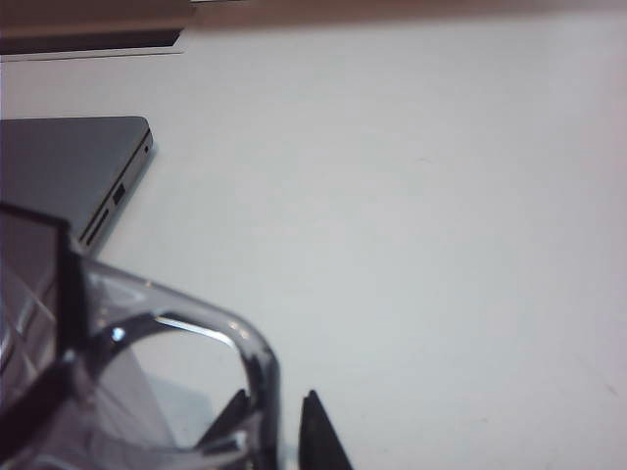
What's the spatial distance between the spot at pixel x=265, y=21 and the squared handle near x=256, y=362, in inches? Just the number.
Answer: 15.7
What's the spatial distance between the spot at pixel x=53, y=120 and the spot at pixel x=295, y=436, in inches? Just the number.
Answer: 9.8
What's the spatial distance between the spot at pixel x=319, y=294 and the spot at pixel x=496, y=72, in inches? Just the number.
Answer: 9.9
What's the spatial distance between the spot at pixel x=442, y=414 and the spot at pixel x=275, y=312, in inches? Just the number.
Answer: 3.0
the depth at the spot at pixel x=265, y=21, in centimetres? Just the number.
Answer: 46.3
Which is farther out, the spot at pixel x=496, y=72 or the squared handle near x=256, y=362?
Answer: spot at pixel x=496, y=72
